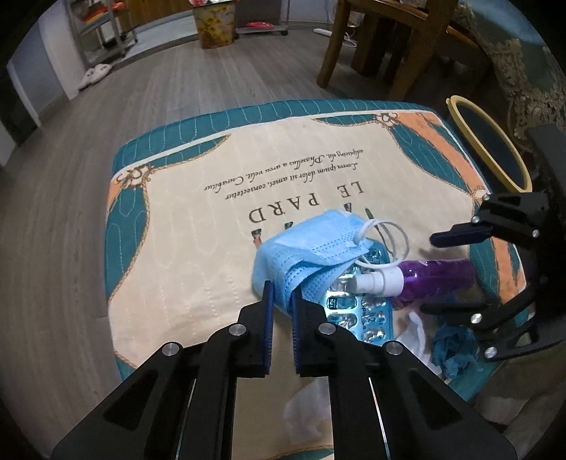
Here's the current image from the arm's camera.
At what distance from the camera does the surface at (165, 257) appear? Reply in plain English.
Answer: I'd say 15.9 centimeters.
At what distance from the camera does the surface at (349, 235) appear? Reply in plain English.
Answer: I'd say 12.9 centimeters.
At what distance from the camera does the surface at (172, 175) appear? Reply in plain English.
Answer: I'd say 18.9 centimeters.
At what distance from the camera does the surface at (432, 300) appear? Reply in plain English.
Answer: I'd say 14.7 centimeters.
